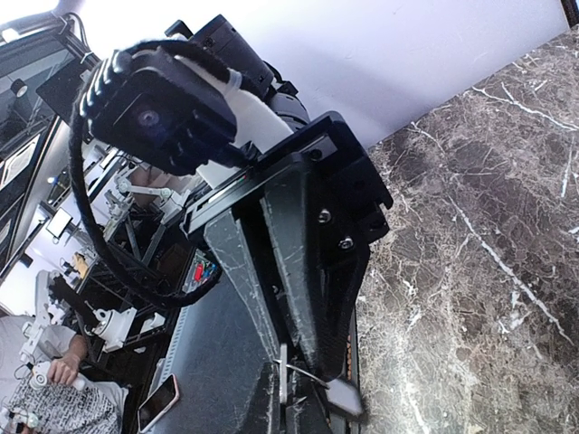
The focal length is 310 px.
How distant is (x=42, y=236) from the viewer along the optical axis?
9.220 ft

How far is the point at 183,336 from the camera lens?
0.669 metres

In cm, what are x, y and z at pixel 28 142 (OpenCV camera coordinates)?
(-389.8, -116.9, 359.8)

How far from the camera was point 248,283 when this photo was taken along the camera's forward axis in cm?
11.8

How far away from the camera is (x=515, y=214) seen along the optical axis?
0.316 m

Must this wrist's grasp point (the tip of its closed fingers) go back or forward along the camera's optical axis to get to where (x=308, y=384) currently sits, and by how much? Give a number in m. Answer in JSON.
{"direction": "back", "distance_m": 0.017}

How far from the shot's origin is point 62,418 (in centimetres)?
60.0

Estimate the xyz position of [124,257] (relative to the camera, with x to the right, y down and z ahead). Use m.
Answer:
(-1.801, 0.452, 3.250)

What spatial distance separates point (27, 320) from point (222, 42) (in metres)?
1.034

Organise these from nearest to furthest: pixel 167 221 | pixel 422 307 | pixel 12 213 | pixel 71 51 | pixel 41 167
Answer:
pixel 422 307, pixel 71 51, pixel 167 221, pixel 12 213, pixel 41 167

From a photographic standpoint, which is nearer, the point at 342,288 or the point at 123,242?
the point at 342,288

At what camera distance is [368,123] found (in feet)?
2.202

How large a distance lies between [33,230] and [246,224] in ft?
12.655

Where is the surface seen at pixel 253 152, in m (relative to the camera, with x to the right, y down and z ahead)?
(-0.013, -0.032, 0.149)

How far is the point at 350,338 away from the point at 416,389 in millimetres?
124

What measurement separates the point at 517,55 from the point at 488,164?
0.395 metres

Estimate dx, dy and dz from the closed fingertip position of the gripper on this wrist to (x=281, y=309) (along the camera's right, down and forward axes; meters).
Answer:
(0.000, -0.017, 0.020)

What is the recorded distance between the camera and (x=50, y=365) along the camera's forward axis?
2.248 ft

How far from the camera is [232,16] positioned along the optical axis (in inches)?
21.44

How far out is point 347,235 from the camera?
144 mm

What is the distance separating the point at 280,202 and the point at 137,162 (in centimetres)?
91.5

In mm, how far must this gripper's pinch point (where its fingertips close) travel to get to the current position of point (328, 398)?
20

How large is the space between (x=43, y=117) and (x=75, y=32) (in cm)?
473.5

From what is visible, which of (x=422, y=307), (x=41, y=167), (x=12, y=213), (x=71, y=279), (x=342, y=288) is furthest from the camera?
(x=41, y=167)

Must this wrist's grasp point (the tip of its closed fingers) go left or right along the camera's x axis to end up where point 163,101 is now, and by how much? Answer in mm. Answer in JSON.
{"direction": "left", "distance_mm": 39}

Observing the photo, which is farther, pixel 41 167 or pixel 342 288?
pixel 41 167

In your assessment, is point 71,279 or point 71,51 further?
point 71,279
